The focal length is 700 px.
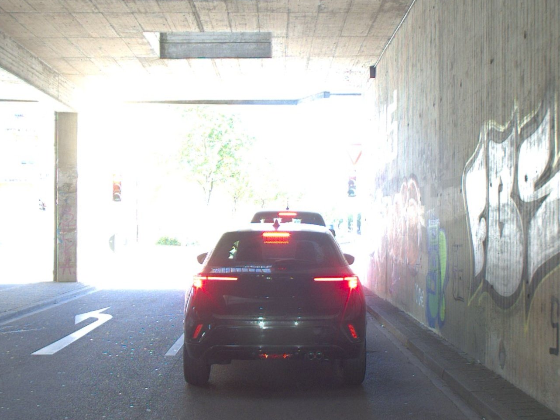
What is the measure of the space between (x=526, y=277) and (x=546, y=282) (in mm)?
428

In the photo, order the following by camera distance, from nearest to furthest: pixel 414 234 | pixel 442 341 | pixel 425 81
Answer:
pixel 442 341 → pixel 425 81 → pixel 414 234

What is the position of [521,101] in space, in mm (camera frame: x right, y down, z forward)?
(2209, -941, 6378)

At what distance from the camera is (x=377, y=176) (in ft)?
50.9

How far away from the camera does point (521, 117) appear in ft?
21.0

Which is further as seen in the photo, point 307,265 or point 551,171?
point 307,265

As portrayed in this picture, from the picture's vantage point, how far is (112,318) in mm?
11679

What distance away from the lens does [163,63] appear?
15210 mm

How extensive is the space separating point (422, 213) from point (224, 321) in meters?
5.18

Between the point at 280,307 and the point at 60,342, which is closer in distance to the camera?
the point at 280,307

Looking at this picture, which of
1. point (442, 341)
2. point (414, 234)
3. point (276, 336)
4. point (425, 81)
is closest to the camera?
point (276, 336)

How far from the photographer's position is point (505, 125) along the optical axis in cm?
686

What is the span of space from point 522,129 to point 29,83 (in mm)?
10700

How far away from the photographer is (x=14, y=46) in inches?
530

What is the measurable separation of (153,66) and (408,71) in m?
6.10

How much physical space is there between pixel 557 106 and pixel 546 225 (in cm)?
93

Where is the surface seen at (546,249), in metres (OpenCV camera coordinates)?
(2.22, 0.32, 5.77)

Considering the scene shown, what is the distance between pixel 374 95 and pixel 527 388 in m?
10.7

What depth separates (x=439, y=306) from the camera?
9.56 metres

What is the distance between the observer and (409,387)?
267 inches

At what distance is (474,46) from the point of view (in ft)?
26.0

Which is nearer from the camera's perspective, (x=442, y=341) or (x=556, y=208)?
(x=556, y=208)

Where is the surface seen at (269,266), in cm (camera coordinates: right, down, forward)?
(-9, 50, 649)
